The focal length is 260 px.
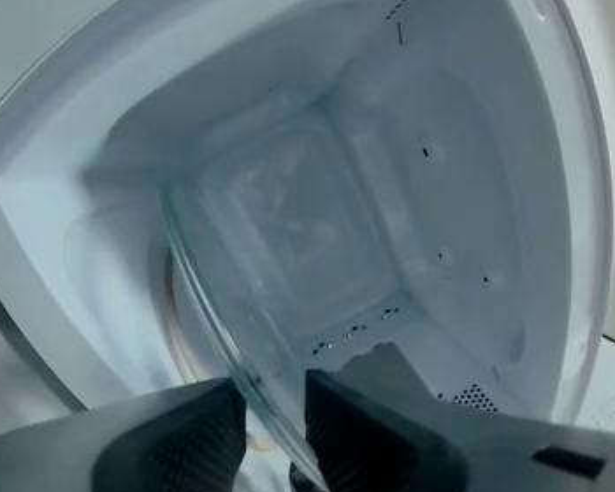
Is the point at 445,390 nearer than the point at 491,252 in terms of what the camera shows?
No

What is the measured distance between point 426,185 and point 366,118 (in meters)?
0.08

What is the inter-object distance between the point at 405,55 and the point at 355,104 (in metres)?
0.10

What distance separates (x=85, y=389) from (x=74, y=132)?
0.301 feet

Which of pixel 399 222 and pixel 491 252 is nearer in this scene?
pixel 491 252

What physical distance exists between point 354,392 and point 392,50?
0.547ft

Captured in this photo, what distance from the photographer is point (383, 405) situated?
0.07m

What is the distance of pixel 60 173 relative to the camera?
0.08 m

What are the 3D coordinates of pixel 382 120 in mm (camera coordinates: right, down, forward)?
(64, -104, 208)

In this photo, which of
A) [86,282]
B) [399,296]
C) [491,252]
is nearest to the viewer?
[86,282]

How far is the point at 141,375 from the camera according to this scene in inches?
3.28

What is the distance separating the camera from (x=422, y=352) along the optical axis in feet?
0.86

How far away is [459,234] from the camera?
20.8 cm

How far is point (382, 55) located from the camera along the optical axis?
139 millimetres

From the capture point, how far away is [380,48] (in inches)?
5.25

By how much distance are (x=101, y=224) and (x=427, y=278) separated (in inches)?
11.92

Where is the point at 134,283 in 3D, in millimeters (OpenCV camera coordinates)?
(-80, 18, 106)

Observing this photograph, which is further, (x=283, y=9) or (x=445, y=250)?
(x=445, y=250)

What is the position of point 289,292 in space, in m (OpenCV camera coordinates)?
(-0.023, 0.061, 0.343)

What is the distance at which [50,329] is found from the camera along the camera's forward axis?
62mm

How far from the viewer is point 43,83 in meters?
0.04

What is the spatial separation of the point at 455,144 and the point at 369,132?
0.11 meters

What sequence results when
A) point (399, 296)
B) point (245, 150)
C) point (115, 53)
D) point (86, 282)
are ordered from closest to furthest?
1. point (115, 53)
2. point (86, 282)
3. point (245, 150)
4. point (399, 296)
